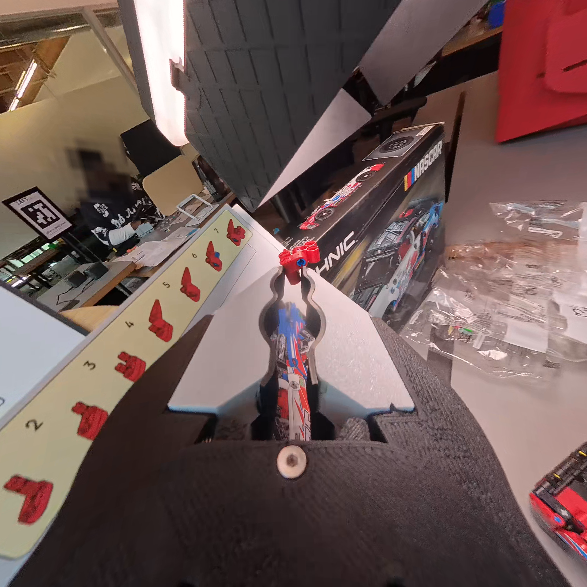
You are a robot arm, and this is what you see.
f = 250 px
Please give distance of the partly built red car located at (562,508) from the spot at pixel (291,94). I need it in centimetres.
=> ~36.0 centimetres
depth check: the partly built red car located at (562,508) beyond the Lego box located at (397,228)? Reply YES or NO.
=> NO
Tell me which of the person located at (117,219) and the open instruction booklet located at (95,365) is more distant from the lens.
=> the person
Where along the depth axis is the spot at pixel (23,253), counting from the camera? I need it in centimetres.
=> ~273.6 centimetres
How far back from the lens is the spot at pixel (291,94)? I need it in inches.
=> ~4.1 inches
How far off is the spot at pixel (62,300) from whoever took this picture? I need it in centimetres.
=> ~123.7 centimetres
